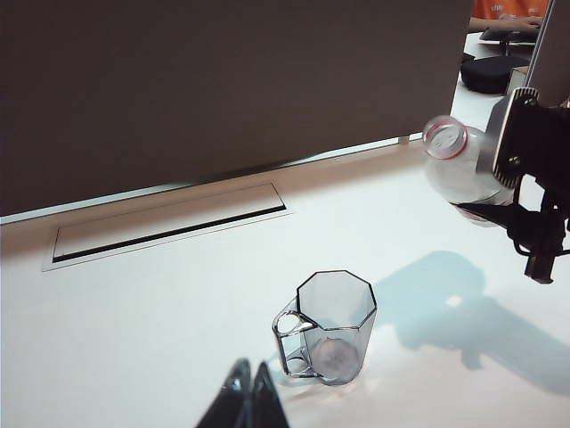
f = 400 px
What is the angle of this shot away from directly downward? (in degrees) 53 deg.
